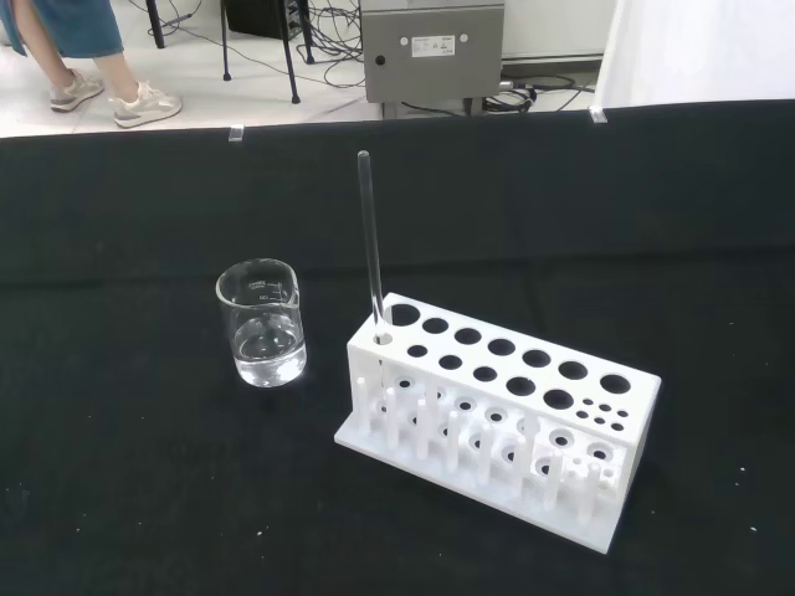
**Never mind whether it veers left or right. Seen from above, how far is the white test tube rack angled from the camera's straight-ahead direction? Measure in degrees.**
61°

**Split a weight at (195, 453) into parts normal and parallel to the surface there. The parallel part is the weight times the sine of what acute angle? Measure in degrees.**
0°

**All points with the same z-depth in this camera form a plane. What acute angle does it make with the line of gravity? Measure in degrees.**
40°

